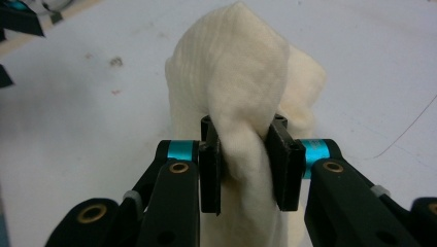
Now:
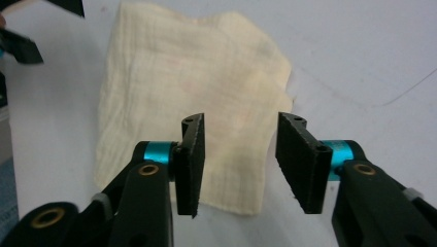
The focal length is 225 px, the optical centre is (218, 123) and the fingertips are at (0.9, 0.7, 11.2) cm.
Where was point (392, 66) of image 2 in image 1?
[378, 113]
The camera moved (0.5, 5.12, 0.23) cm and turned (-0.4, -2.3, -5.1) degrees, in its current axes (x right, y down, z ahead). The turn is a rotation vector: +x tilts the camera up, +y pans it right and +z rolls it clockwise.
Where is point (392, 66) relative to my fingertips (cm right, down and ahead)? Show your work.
In image 1: (378, 113)
Lens distortion: small
With the camera's turn undone = (378, 113) rotated by (0.4, 2.3, 5.1) degrees = (392, 126)
Shift in y = 126 − 66 = 60 px
Pixels from centre = 126 − 123 = 3 px
Depth = (focal length × move down − pixels from centre × move ahead) ÷ shift = (225 × 5.12 − 3 × 0.23) ÷ 60 = (1152 − 0.69) ÷ 60 = 1151.31 ÷ 60 = 19.2 cm
Right of the camera ≈ 15.0 cm
Down from the camera ≈ -4.9 cm
From the fingertips = (right, down, depth) − fingertips = (15.0, -4.9, 19.2) − (0.9, 0.7, 11.2) = (14.1, -5.6, 8.0) cm
Would closing now pinch that exact spot? no
